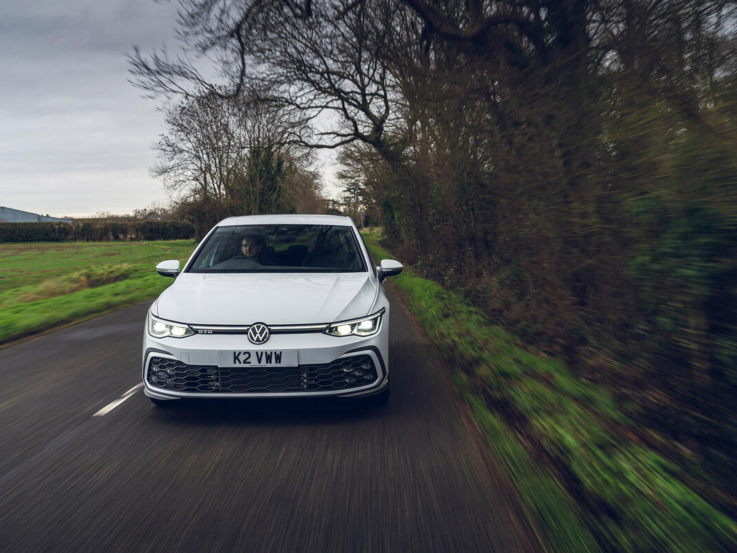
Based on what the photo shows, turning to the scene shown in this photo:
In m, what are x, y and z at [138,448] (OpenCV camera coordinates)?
(-1.57, 1.17, 3.59)

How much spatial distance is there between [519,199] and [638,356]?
130 inches

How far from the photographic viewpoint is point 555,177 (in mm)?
5626

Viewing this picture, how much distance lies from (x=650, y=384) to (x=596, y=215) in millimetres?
1617

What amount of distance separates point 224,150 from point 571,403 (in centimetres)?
2746

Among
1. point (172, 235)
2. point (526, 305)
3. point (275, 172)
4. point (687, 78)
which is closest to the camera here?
point (687, 78)

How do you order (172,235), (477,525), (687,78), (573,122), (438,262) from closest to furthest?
(477,525), (687,78), (573,122), (438,262), (172,235)

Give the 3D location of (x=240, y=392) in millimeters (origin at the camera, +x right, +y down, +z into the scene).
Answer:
(-910, 826, 3722)

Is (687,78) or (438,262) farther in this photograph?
(438,262)

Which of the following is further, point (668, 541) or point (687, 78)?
point (687, 78)

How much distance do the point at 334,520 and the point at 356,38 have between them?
1007 cm

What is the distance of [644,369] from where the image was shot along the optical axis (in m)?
3.85

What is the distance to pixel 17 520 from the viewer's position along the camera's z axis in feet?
8.76

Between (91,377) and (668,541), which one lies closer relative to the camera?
(668,541)

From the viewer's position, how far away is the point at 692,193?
3014 millimetres

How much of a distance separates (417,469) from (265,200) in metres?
28.5

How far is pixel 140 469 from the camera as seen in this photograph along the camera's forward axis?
3251mm

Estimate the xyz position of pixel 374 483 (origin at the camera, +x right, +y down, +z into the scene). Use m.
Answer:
(0.04, 1.20, 3.01)

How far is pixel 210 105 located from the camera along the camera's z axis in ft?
45.0

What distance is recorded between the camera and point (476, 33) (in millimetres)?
7670

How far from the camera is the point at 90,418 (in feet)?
13.8

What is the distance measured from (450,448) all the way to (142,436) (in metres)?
2.21

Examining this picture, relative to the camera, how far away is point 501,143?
24.1 feet
